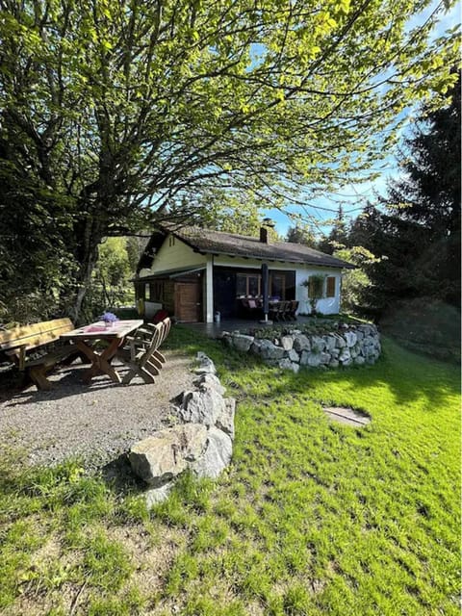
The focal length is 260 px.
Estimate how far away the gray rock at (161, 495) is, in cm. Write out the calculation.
Edge pixels: (145, 500), (174, 484)
True size ~ 30.5 cm
Size in pixels = sqrt((174 - 145)**2 + (500 - 484)**2) = 33 px
Depth = focal length * true size / size in pixels = 260 * 30.5 / 33 = 240.3 cm
